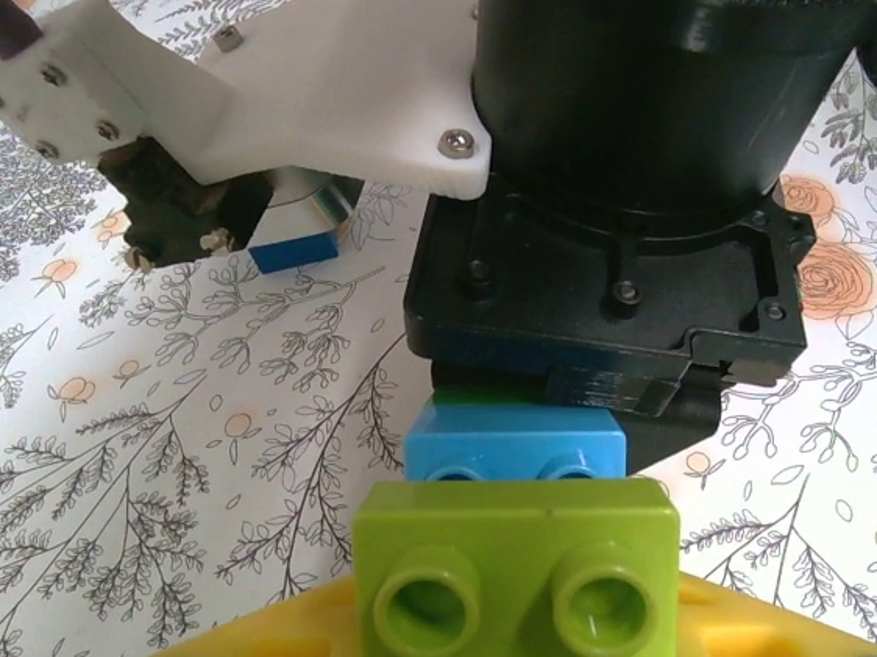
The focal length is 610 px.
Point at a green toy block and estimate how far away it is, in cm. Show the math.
Position in the image: (518, 601)
Opposite edges: (361, 614), (676, 614)
Apparent size = 676 - 361 = 315 px
True size: about 3.5 cm
Depth = focal length * true size / apparent size = 610 * 3.5 / 315 = 6.8 cm
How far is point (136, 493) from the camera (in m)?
0.193
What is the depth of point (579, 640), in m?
0.063
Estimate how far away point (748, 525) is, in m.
0.172
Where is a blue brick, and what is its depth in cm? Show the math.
Position in the image: (459, 440)
Opposite edges: (406, 441), (624, 441)
Apparent size = 624 - 406 = 218 px
True size: about 3.2 cm
Depth = focal length * true size / apparent size = 610 * 3.2 / 218 = 9.0 cm
